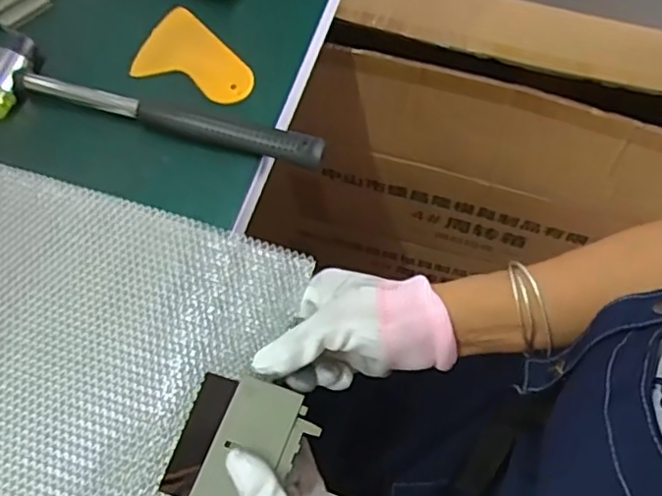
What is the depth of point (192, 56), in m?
0.446
